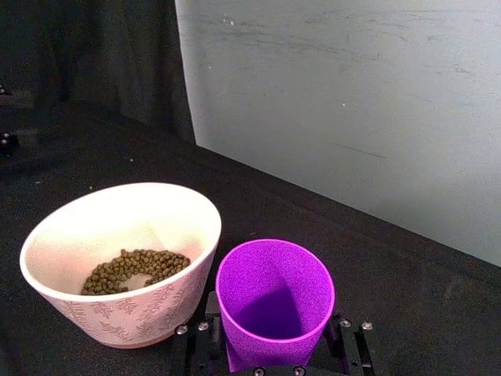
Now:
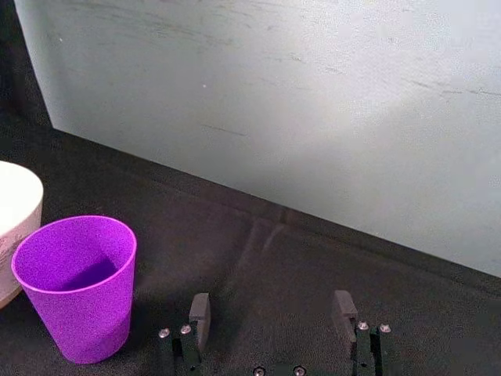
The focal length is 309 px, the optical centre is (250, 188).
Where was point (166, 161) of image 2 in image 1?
[295, 180]
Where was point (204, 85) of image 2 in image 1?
[344, 104]
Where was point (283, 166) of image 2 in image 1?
[432, 193]
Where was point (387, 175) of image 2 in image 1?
out of view
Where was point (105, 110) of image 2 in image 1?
[241, 129]
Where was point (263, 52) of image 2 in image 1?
[418, 66]
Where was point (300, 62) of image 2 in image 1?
[467, 74]
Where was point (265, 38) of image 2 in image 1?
[423, 50]
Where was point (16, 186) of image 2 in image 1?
[194, 211]
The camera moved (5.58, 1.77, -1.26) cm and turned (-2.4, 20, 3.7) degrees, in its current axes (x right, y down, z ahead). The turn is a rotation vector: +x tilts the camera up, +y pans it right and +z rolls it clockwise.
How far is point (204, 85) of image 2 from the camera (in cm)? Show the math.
Match in image 1: (344, 104)
Lens distortion: small
Corrected for the turn = (344, 104) rotated by (2.4, -20, -3.7) degrees = (228, 91)
Disparity in x = 228 - 204 = 24 px
Pixels from centre = 228 - 250 = -22 px
Depth = (focal length × move right - pixels from centre × move ahead) / disparity = (309 × 5.58 - (-22) × (-1.26)) / 24 = (1724.22 - 27.72) / 24 = 1696.5 / 24 = 70.7 cm
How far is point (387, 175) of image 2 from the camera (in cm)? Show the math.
Match in image 1: out of view, so can't triangulate
Depth by eye ≈ 64.0 cm
